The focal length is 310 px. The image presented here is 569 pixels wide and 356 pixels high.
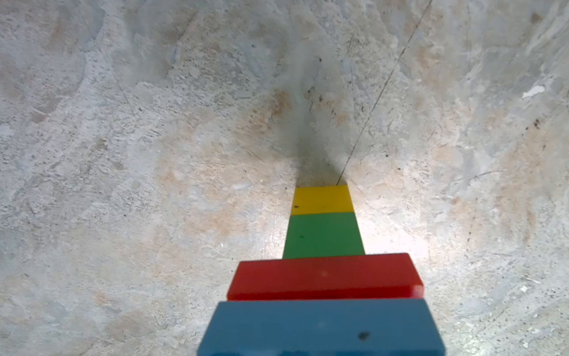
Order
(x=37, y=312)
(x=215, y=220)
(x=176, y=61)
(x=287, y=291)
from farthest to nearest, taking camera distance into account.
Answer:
(x=37, y=312) > (x=215, y=220) > (x=176, y=61) > (x=287, y=291)

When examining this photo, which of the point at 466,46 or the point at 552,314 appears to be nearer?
the point at 466,46

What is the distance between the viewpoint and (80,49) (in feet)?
0.600

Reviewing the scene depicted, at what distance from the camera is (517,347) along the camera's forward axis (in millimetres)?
204

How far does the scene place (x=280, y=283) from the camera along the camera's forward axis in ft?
0.332

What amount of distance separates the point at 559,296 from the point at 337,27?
0.717 ft

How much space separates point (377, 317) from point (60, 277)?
0.754ft

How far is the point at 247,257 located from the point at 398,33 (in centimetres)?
15.0

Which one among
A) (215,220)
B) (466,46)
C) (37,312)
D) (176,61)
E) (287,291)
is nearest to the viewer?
(287,291)

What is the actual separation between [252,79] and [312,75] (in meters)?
0.032

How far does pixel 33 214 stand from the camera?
0.707 feet

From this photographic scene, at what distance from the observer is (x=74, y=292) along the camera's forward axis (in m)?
0.231

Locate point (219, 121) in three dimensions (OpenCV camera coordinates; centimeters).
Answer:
(-3.4, -2.8, 18.4)

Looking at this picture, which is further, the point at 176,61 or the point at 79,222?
the point at 79,222

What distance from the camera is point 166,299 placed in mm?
224

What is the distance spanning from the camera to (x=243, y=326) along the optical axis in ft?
0.282

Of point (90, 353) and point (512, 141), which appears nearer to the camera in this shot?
point (512, 141)

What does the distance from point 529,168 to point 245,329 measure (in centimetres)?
18.0

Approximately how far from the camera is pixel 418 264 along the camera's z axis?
19.4 cm

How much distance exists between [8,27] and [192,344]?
8.01 inches

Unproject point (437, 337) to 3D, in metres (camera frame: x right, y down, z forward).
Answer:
(0.040, 0.039, 0.075)

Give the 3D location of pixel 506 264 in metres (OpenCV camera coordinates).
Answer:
(0.147, 0.053, 0.187)

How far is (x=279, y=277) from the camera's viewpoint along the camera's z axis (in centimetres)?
10.4
